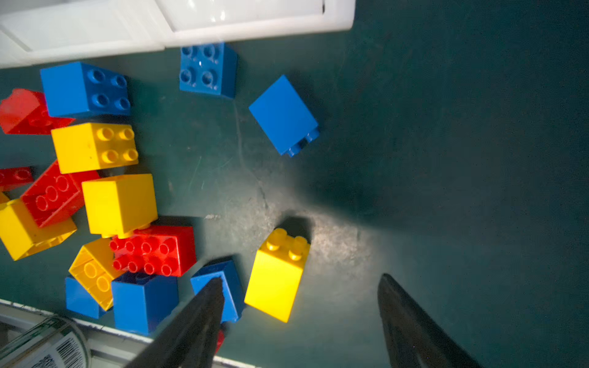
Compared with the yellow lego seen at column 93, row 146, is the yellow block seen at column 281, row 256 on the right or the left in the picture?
Right.
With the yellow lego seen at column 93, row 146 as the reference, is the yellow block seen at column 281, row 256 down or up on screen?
Down.
